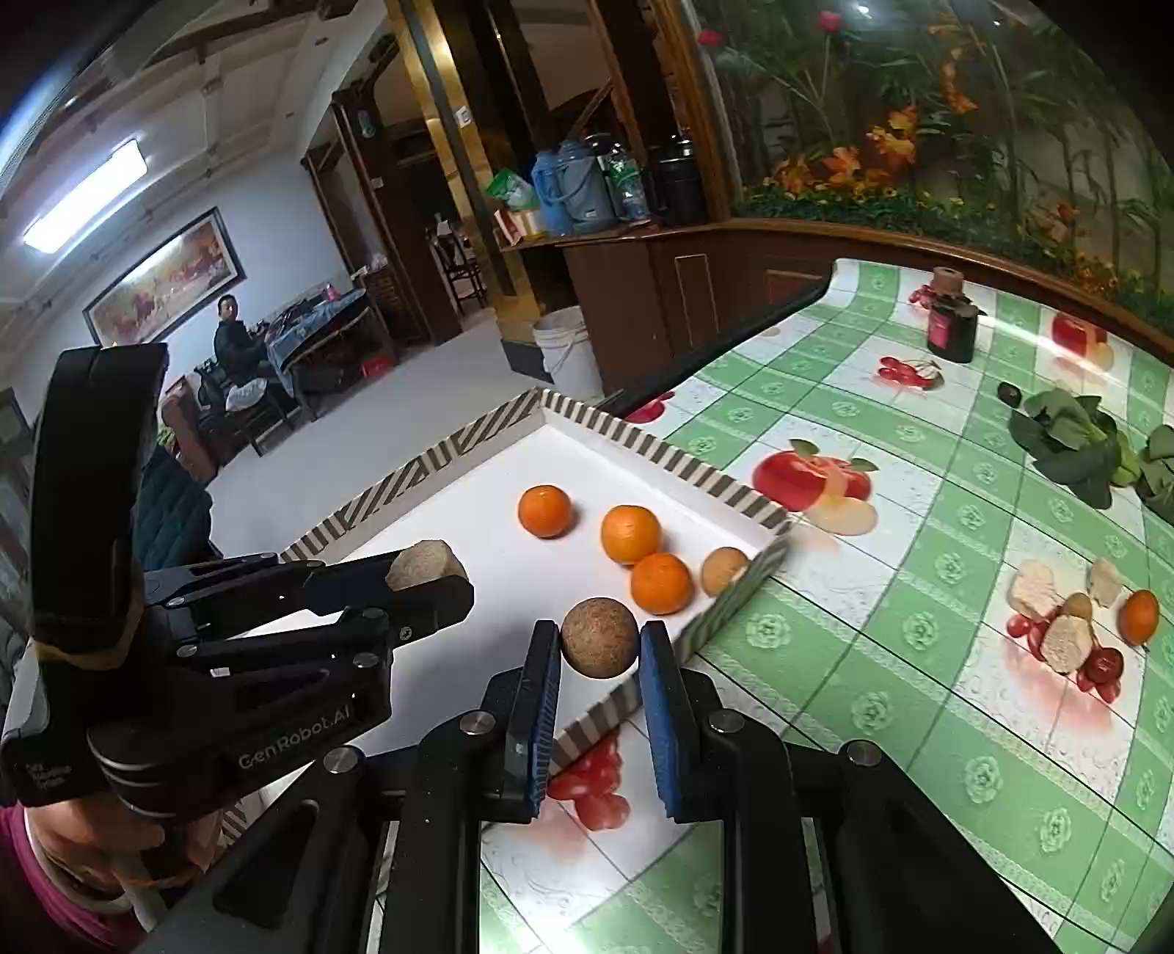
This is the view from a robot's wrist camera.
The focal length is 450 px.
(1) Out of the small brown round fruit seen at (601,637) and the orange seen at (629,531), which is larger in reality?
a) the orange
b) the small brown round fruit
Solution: a
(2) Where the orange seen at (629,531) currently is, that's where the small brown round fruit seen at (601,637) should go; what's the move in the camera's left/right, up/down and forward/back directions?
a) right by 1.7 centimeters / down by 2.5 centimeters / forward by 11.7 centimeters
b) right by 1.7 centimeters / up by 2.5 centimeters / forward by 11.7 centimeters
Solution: b
